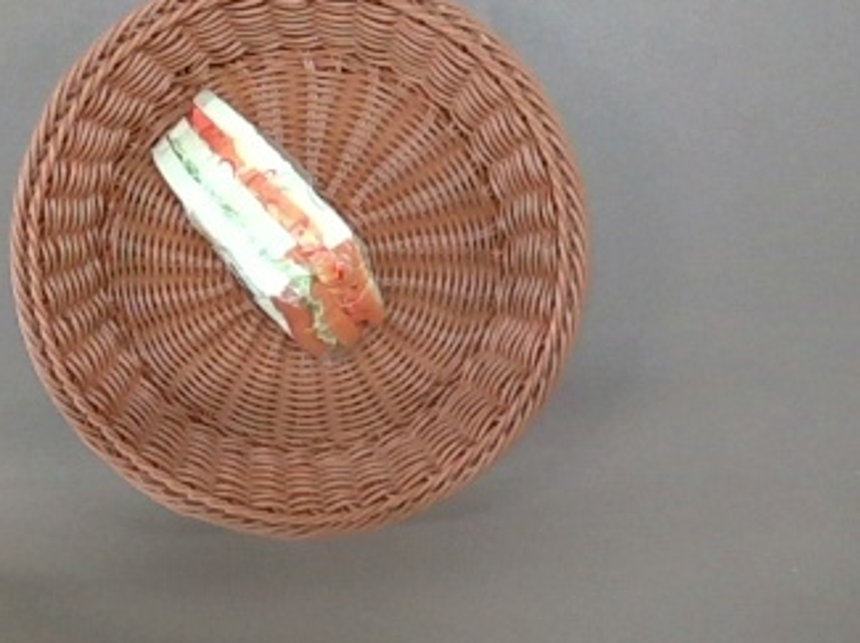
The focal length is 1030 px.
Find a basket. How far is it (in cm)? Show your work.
Location: (490, 377)
Endpoints: (11, 248), (586, 248)
Size in the image = 586 - 11 = 575 px
True size ≈ 29.1 cm
Depth = focal length · true size / size in the image = 1030 · 29.1 / 575 = 52.1 cm
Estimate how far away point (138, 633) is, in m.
0.619
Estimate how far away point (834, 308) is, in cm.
58.4
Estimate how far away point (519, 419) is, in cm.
53.9
